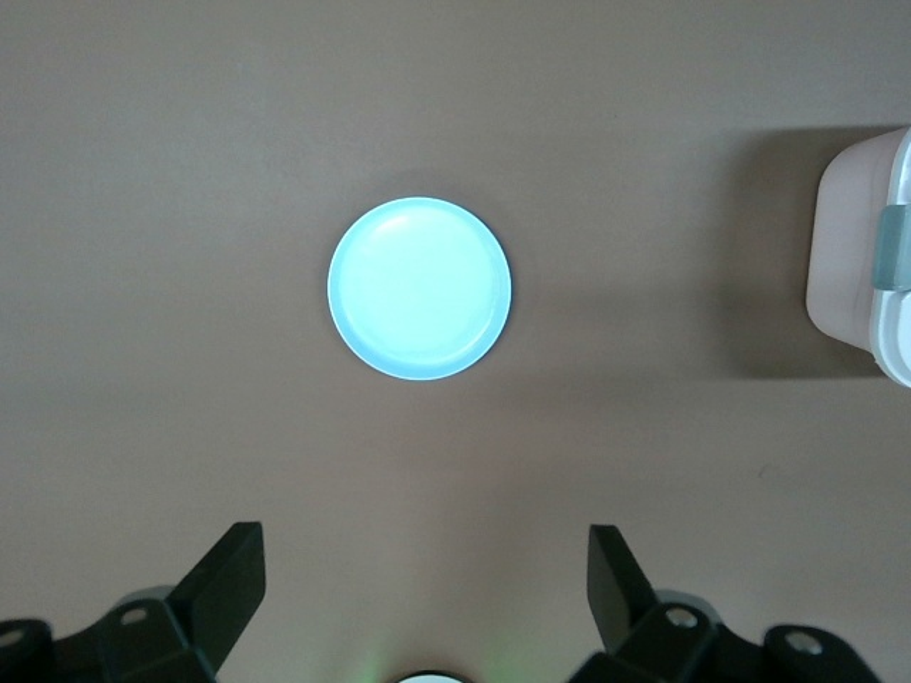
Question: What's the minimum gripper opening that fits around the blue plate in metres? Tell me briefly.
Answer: About 0.187 meters, judging by the image.

